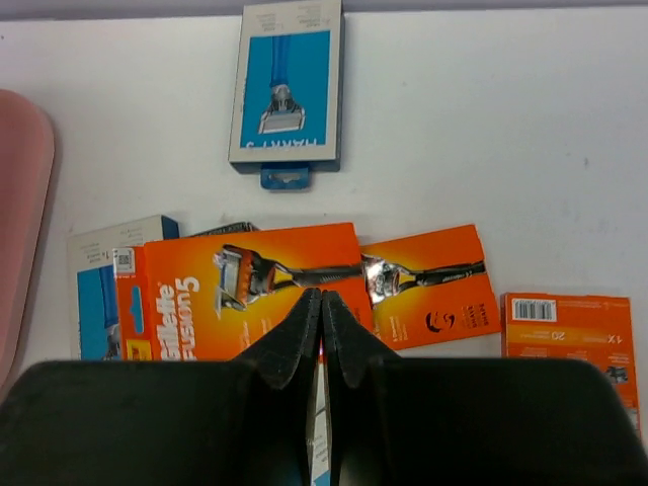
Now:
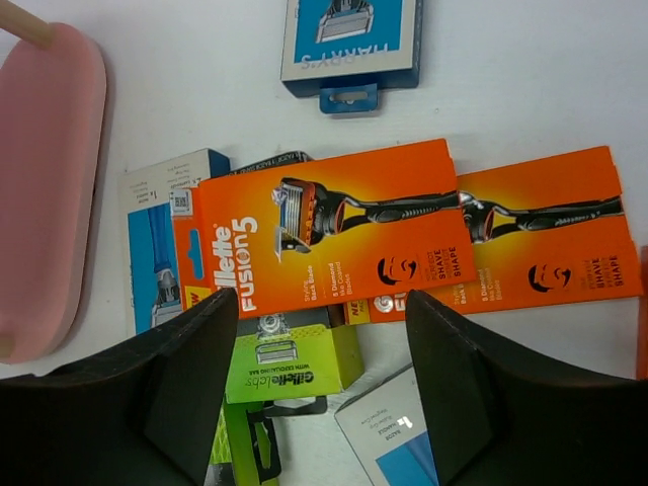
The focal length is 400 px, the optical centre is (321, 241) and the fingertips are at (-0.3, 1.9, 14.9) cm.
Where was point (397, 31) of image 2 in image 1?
[323, 131]
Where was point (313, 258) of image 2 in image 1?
[247, 315]
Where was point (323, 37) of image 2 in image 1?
[264, 130]
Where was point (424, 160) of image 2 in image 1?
[337, 238]
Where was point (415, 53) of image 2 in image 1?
[337, 147]
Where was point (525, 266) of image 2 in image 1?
[423, 313]
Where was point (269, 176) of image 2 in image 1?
[212, 242]
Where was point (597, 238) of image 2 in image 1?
[471, 290]
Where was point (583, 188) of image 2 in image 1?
[459, 254]
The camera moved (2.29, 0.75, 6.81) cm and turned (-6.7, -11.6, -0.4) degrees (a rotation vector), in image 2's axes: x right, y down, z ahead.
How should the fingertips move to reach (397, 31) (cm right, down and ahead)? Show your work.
Match in image 1: (323, 131)
Lens distortion: small
Without the rotation = (323, 131) rotated by (6.7, 11.6, 0.4) degrees = (408, 76)
Parallax in y = 76 - 31 = 45 px
Pixels from centre = 76 - 241 = -165 px
Depth = (focal length * move down - pixels from centre * move ahead) / parallax = (400 * 0.75 - (-165) * 6.81) / 45 = (300 - (-1123.65)) / 45 = 1423.65 / 45 = 31.6 cm
Right of the camera = (x - centre x) * depth / focal length = (397 - 321) * 31.6 / 400 = 6.0 cm
Down from the camera = (y - centre y) * depth / focal length = (31 - 241) * 31.6 / 400 = -16.6 cm
From the fingertips = (right, down, depth) - fingertips = (6.0, -16.6, 31.6) - (-0.3, 1.9, 14.9) = (6.3, -18.5, 16.7) cm
Would the fingertips close on that exact spot? no
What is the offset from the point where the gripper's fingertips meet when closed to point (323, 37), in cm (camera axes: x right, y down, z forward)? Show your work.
Match in image 1: (264, 130)
Lens distortion: small
Without the rotation = (264, 130) rotated by (6.7, 11.6, 0.4) degrees = (346, 79)
Parallax in y = 79 - 37 = 42 px
Pixels from centre = 79 - 241 = -162 px
Depth = (focal length * move down - pixels from centre * move ahead) / parallax = (400 * 0.75 - (-162) * 6.81) / 42 = (300 - (-1103.22)) / 42 = 1403.22 / 42 = 33.4 cm
Right of the camera = (x - centre x) * depth / focal length = (323 - 321) * 33.4 / 400 = 0.2 cm
Down from the camera = (y - centre y) * depth / focal length = (37 - 241) * 33.4 / 400 = -17.0 cm
From the fingertips = (right, down, depth) - fingertips = (0.2, -17.0, 33.4) - (-0.3, 1.9, 14.9) = (0.5, -18.9, 18.5) cm
Would the fingertips close on that exact spot? no
